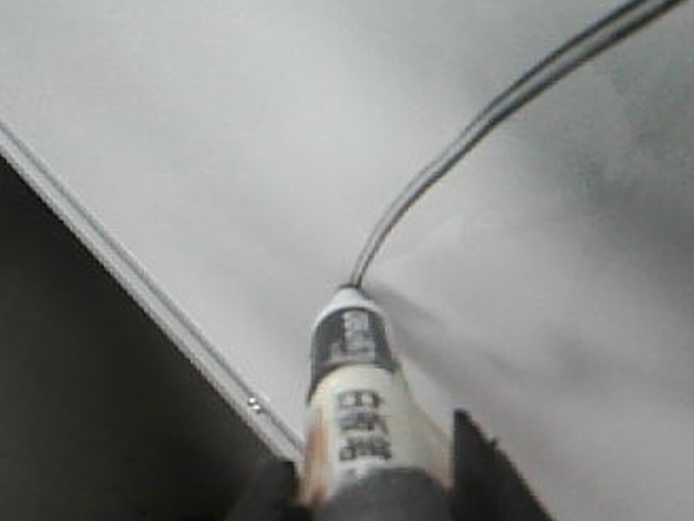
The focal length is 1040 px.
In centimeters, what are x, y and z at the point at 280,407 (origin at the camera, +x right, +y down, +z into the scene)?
(-1.8, 3.9, 28.1)

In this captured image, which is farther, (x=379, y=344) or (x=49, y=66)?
(x=49, y=66)

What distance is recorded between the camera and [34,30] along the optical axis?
284mm

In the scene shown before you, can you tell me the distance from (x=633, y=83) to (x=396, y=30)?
0.147ft

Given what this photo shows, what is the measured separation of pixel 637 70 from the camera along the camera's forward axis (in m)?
0.170

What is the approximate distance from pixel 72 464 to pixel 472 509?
1.057 m

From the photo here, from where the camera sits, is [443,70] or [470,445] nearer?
[470,445]

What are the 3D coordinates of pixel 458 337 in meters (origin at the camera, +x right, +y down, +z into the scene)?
(0.023, 0.016, 0.218)

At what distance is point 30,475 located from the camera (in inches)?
43.68

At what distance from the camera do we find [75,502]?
3.555ft

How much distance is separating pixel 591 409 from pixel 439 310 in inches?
1.45

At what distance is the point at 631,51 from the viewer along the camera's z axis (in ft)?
0.555

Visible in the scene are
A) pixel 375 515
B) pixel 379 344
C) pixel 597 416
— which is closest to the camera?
pixel 375 515

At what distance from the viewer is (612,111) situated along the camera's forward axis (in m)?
0.175

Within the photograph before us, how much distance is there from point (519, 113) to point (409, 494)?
101mm

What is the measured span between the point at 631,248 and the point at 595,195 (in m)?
0.011

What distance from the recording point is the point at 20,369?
1.142m

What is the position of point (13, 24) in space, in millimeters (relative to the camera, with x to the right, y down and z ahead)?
(-92, -65, 291)

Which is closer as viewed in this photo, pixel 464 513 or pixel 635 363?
pixel 464 513

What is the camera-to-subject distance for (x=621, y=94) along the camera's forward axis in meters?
0.173

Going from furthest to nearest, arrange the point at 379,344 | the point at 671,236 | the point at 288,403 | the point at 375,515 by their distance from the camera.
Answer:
the point at 288,403, the point at 671,236, the point at 379,344, the point at 375,515

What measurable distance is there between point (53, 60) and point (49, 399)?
2.934ft

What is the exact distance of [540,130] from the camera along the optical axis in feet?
0.604
